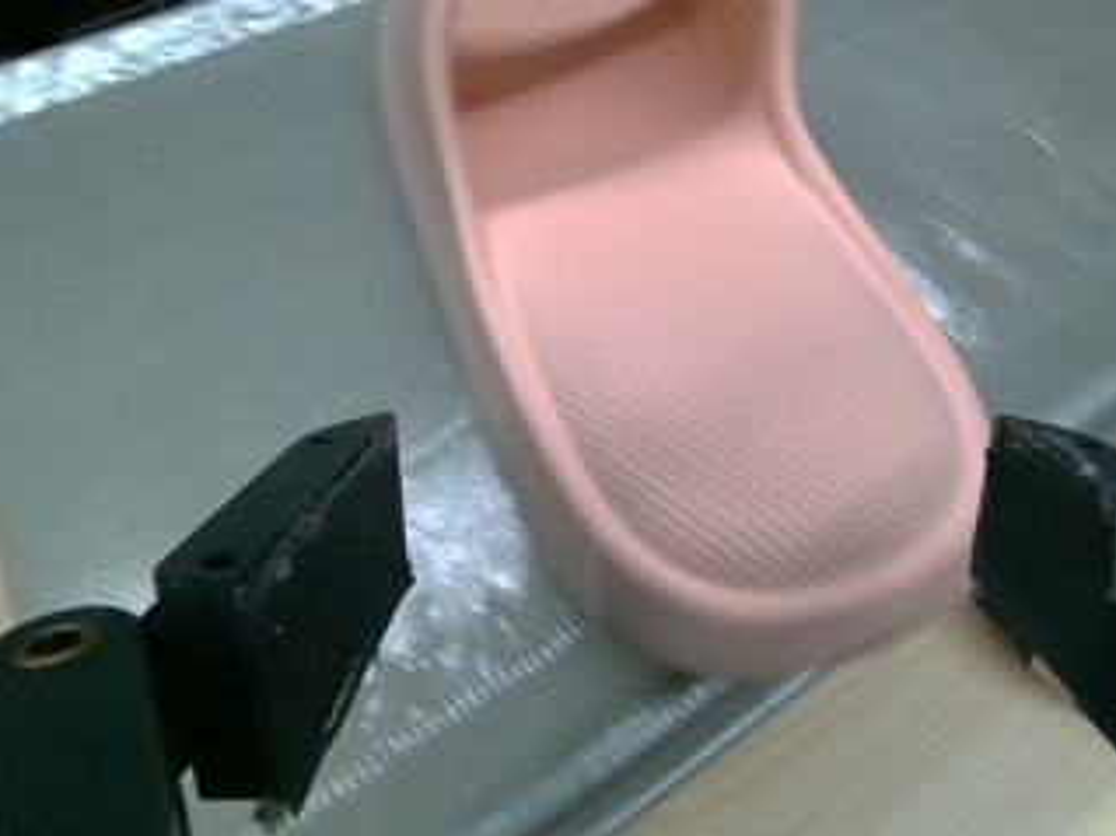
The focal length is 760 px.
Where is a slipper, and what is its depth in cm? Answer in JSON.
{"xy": [736, 421], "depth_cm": 17.4}
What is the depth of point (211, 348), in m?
0.181
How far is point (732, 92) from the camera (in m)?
0.230
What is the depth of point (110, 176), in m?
0.208
